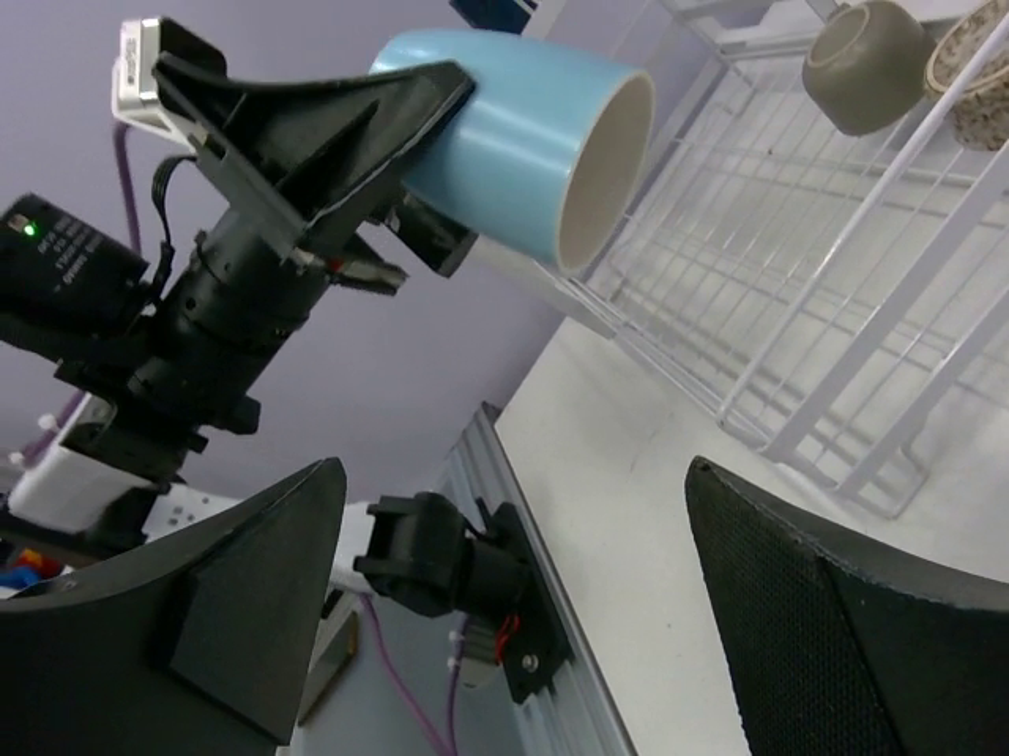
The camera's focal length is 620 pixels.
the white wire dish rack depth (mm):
561
